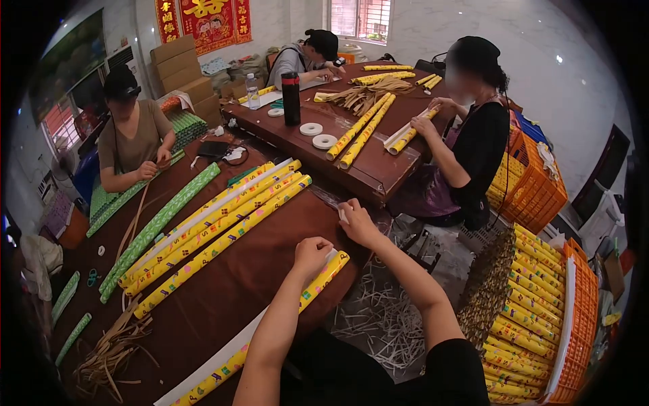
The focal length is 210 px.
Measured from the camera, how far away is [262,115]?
0.847 metres

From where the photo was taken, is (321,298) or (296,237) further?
(296,237)

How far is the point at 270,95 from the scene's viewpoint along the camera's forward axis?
3.203ft

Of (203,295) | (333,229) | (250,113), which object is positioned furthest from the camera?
(250,113)

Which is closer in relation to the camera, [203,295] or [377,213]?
[203,295]

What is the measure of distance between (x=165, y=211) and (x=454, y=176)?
0.954m

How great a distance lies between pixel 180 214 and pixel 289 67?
0.977 metres

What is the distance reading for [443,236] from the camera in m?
0.837

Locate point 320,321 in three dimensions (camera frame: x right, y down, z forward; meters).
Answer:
(-0.009, 0.282, 0.442)

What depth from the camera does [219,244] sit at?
19.59 inches

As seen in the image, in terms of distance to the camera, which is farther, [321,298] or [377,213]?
[377,213]

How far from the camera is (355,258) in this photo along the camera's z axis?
508 millimetres

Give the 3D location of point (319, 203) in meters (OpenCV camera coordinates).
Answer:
(-0.015, 0.000, 0.605)

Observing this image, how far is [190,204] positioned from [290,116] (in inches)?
19.14

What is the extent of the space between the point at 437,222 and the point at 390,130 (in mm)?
466

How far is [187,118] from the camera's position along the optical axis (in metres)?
1.301

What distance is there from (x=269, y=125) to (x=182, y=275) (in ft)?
2.078

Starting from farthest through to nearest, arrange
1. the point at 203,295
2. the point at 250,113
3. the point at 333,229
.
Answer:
the point at 250,113 → the point at 333,229 → the point at 203,295

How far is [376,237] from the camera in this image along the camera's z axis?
451 millimetres

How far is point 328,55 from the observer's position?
100.3cm

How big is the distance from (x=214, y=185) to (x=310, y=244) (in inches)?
17.46

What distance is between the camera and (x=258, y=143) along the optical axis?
813 mm

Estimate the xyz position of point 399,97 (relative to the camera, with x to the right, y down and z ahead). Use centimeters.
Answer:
(44.2, -62.1, 104.3)
